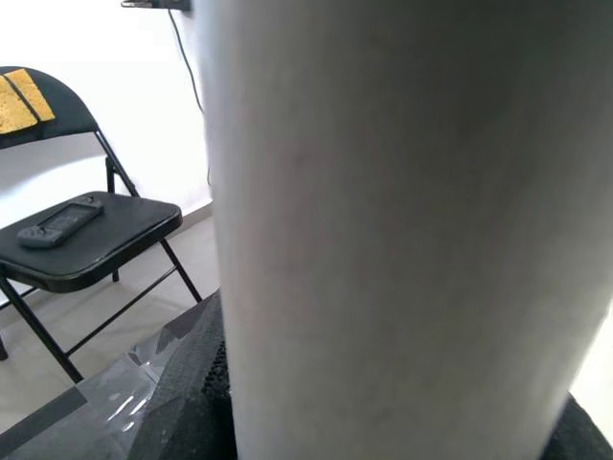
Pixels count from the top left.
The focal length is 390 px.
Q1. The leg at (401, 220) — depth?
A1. 4.5 cm.

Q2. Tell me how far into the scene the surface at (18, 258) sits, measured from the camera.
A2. 79.8 cm.

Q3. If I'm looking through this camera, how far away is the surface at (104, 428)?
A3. 18.7 cm.

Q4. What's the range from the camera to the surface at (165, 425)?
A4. 6.1 cm.

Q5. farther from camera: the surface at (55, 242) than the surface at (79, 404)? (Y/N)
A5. Y.

